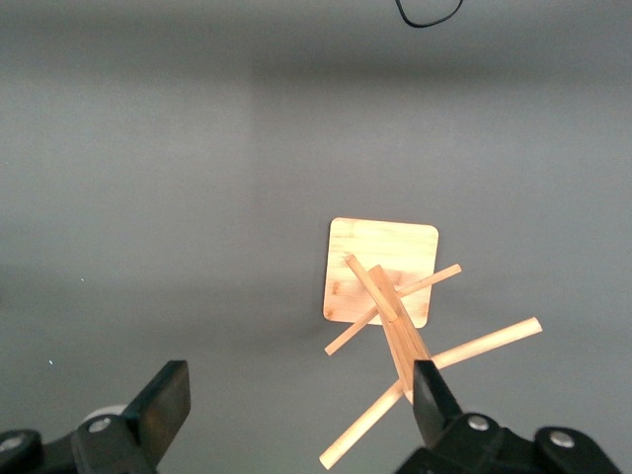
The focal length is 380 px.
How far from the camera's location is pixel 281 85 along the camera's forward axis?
56.2 centimetres

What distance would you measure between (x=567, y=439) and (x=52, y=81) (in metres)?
0.721

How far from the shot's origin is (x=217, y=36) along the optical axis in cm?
55.4

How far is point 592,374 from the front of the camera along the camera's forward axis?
2.009 ft

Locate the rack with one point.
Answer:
(383, 285)

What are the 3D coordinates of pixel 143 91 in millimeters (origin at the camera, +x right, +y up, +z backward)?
(-262, 220, -567)

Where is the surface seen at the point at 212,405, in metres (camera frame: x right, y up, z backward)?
(-0.177, -0.278, -0.634)

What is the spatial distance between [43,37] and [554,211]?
0.807 metres

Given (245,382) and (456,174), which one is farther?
(245,382)

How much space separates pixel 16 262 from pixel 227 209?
356 mm

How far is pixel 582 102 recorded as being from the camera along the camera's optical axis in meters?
0.554

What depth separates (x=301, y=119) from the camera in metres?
0.568

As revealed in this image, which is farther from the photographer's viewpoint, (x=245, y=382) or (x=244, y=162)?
(x=245, y=382)

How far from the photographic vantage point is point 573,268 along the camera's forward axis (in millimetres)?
589

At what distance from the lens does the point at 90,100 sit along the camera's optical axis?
1.873 ft

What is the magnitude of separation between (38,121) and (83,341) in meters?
0.353

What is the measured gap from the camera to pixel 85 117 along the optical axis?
57.5 centimetres
